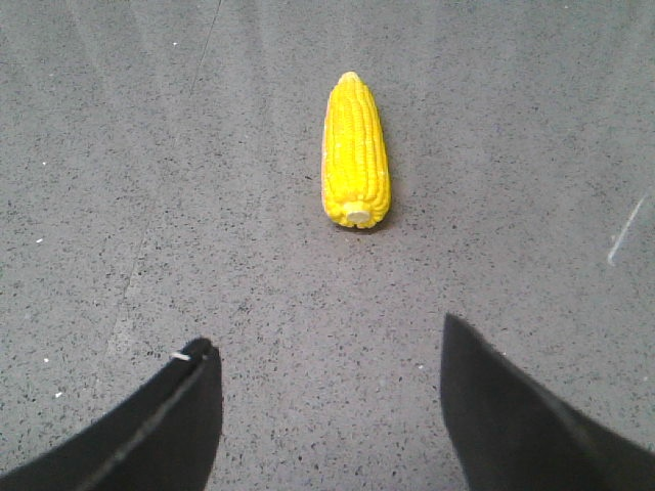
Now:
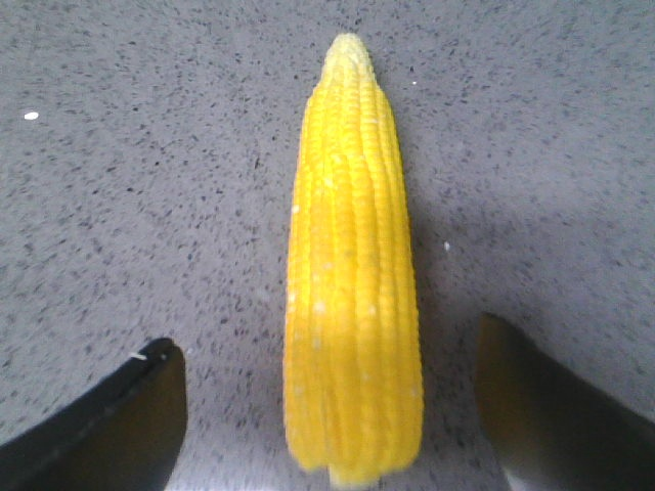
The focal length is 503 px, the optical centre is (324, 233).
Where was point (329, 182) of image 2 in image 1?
[341, 109]
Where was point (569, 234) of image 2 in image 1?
[471, 150]
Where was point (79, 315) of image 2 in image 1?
[215, 185]
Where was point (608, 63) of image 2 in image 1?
[488, 88]
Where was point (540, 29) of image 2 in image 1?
[451, 77]
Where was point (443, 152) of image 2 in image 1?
[402, 122]
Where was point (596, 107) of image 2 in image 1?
[483, 104]
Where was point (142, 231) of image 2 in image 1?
[247, 155]
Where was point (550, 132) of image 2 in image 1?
[458, 113]
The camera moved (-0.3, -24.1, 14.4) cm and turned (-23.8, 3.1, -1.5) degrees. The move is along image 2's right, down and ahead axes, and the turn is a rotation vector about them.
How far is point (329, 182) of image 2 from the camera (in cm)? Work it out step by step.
In image 1: (341, 109)
Lens distortion: small
Without the rotation = (341, 109) rotated by (23.8, -3.1, 1.5) degrees = (321, -155)
Disparity in y = -155 − 182 = -337 px
Pixels from centre = -155 − 233 = -388 px
Depth = (focal length × move down − pixels from centre × move ahead) / disparity = (503 × (-24.1) − (-388) × 14.4) / (-337) = (-12122.3 − (-5587.2)) / (-337) = -6535.1 / (-337) = 19.4 cm
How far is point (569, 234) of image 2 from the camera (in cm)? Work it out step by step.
In image 1: (471, 150)
Lens distortion: small
Without the rotation = (471, 150) rotated by (23.8, -3.1, 1.5) degrees = (470, -88)
Disparity in y = -88 − 234 = -322 px
Pixels from centre = -88 − 233 = -321 px
Depth = (focal length × move down − pixels from centre × move ahead) / disparity = (503 × (-24.1) − (-321) × 14.4) / (-322) = (-12122.3 − (-4622.4)) / (-322) = -7499.9 / (-322) = 23.3 cm
